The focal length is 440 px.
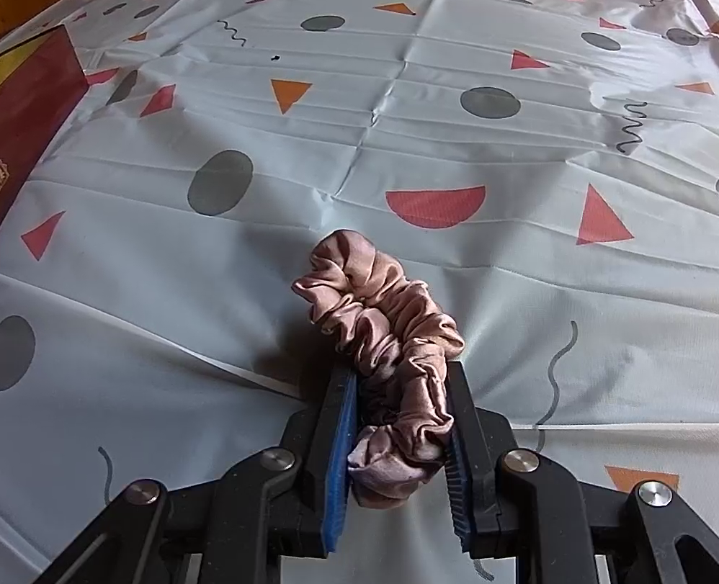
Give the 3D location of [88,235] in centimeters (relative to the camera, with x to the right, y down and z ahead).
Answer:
(-11.7, -2.2, 16.4)

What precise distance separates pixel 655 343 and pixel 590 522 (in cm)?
8.6

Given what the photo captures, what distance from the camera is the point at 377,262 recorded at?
0.411 ft

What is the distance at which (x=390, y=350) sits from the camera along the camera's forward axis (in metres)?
0.115

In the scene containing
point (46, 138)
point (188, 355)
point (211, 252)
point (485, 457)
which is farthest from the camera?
point (46, 138)

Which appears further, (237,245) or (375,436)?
(237,245)

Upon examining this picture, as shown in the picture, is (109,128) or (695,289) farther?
(109,128)

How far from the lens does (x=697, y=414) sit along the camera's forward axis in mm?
107

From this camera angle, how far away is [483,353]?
12.8 cm

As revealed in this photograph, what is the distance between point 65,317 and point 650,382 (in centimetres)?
20.4

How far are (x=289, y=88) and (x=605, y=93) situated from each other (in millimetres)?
178

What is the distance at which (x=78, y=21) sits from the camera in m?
0.388

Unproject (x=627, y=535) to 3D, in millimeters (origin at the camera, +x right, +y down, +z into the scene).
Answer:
(47, 45, 60)

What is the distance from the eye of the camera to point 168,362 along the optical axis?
13.1cm

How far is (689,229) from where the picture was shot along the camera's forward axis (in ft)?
0.488

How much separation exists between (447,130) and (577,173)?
6.2cm

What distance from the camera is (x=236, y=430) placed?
11.9 cm

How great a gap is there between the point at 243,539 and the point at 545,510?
0.050 metres

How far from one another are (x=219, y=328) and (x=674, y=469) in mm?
148

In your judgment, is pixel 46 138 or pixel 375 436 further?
pixel 46 138

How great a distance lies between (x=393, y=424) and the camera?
0.097 metres

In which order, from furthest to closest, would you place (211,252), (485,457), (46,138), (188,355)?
(46,138) > (211,252) > (188,355) > (485,457)

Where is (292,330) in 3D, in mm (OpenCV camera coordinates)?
(-21, 12, 136)
